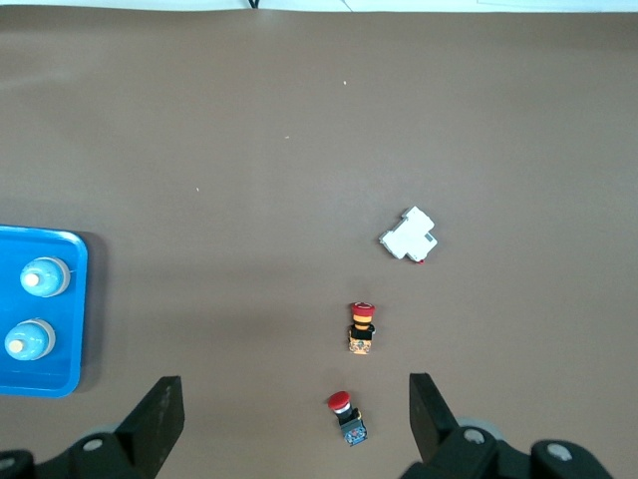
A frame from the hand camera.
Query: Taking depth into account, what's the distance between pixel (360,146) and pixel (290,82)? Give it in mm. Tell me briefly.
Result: The distance of pixel (360,146) from pixel (290,82) is about 152mm.
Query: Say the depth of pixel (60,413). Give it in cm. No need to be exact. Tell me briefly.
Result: The distance between the lens and pixel (60,413) is 64cm.
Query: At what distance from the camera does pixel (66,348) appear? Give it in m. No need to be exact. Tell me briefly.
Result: Pixel (66,348) has a depth from the camera of 0.63m.
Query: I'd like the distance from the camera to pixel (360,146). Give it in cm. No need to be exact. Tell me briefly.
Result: In this image, the depth of pixel (360,146) is roughly 63cm.
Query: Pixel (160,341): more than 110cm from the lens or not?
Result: No
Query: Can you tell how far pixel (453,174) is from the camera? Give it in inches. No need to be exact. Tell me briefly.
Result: The depth of pixel (453,174) is 25in.
